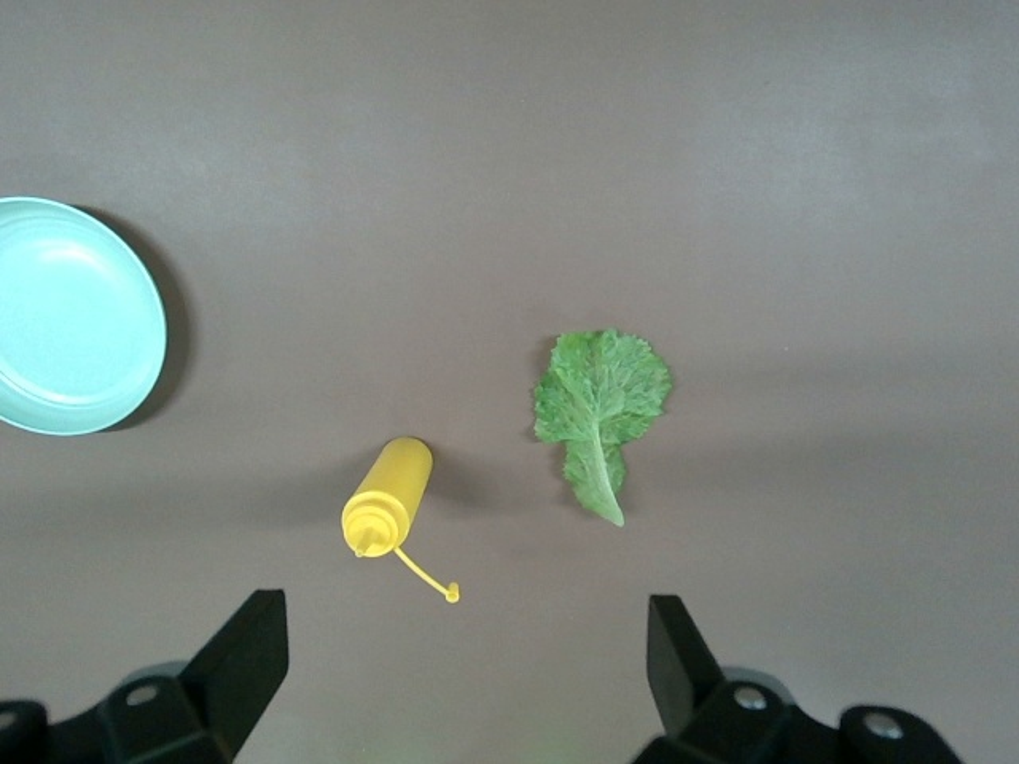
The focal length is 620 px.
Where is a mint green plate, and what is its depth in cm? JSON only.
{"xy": [83, 322], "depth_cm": 52.8}
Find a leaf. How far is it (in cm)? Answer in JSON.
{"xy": [602, 390], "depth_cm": 53.0}
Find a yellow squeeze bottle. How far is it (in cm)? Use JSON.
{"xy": [376, 518], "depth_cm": 41.6}
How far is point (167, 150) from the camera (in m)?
0.503
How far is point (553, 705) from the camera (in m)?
0.625
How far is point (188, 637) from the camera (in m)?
0.606
